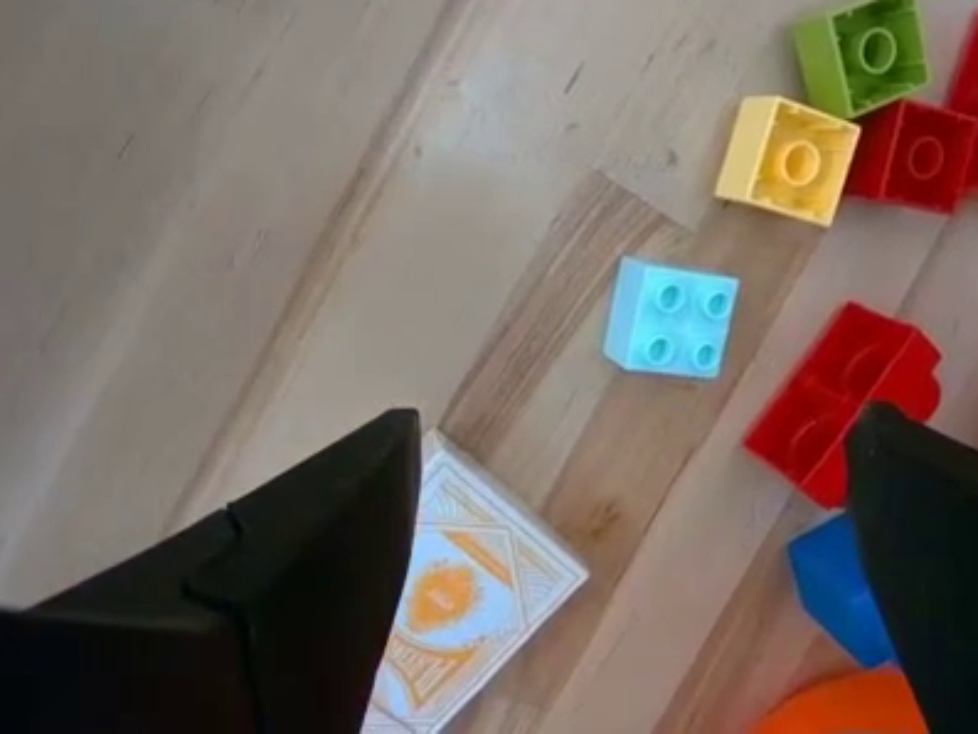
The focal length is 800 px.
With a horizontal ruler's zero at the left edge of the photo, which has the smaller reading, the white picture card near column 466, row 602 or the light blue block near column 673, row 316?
the white picture card

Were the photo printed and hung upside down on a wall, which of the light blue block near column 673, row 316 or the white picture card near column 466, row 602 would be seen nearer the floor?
the light blue block

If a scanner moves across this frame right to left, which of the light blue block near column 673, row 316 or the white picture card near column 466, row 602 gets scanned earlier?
the light blue block

